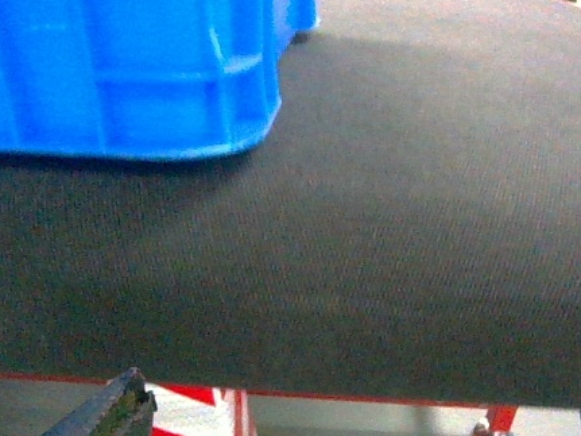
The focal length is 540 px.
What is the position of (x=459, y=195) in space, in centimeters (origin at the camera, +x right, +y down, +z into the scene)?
(6.4, -0.9, 20.4)

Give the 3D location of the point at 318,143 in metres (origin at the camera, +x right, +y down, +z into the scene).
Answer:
(0.012, -0.032, 0.237)

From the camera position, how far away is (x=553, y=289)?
177 millimetres

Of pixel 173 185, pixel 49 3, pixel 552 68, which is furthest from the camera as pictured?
pixel 552 68

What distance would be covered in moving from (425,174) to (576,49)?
352mm

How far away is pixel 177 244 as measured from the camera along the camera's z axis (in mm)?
187

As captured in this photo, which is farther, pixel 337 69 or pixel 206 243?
pixel 337 69

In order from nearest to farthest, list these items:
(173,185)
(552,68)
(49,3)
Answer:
1. (49,3)
2. (173,185)
3. (552,68)

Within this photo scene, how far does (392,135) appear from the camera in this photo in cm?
25.0

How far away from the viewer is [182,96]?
0.605 feet

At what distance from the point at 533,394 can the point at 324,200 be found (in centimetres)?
10.2

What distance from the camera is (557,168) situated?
23.0 centimetres

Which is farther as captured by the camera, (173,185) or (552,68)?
(552,68)

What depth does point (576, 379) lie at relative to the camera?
0.575 ft

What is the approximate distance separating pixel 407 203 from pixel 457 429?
97.2 cm

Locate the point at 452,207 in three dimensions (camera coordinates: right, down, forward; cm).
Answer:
(6.0, -0.4, 19.9)

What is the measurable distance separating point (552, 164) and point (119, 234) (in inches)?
7.12

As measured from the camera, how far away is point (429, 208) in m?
0.198

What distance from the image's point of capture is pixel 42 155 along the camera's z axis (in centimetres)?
21.3

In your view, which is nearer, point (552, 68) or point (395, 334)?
point (395, 334)

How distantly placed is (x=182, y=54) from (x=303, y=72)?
19.7cm

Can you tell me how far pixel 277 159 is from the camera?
22.2 centimetres

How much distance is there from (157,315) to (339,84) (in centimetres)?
20.5
